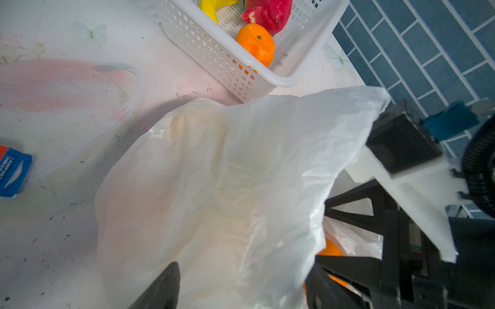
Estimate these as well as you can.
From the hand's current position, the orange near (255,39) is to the right.
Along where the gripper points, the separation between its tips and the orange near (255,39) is 28 cm.
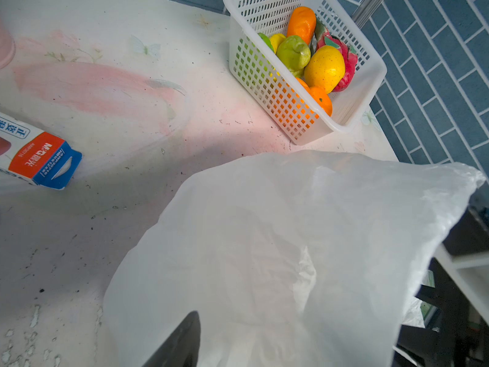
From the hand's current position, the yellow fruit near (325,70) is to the right.
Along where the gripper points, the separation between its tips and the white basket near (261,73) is 31 cm.
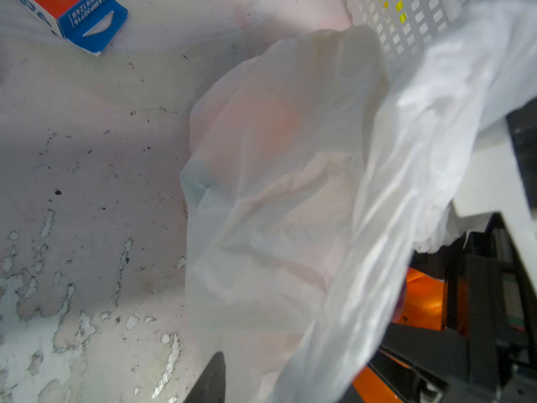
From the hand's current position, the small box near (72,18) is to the left.
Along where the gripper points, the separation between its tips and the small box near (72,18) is 13 cm.
